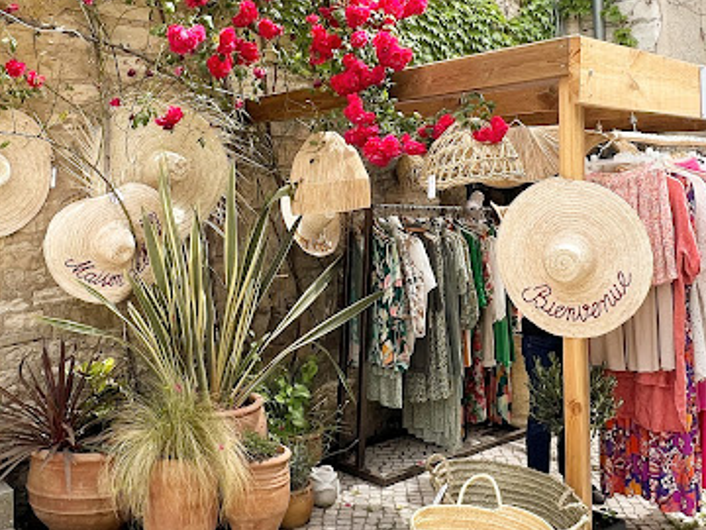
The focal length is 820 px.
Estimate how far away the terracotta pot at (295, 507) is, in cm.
403.9
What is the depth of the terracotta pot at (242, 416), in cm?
370.1
